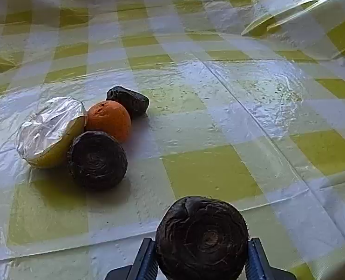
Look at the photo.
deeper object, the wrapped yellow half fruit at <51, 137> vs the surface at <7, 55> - The surface at <7, 55>.
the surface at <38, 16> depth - 475mm.
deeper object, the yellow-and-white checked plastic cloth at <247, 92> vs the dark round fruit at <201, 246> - The yellow-and-white checked plastic cloth.
